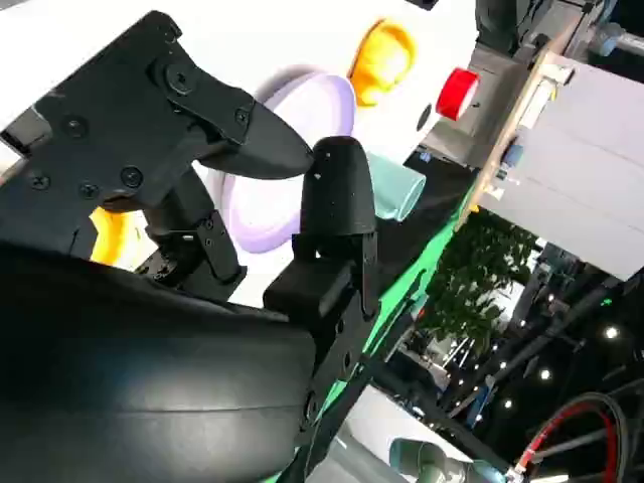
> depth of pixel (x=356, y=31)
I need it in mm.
Close to 397 millimeters.
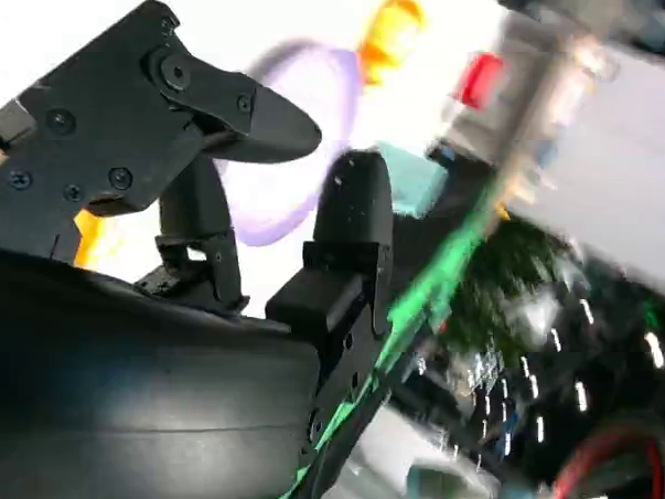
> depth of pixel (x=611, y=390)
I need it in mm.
Close to 4662 millimeters.
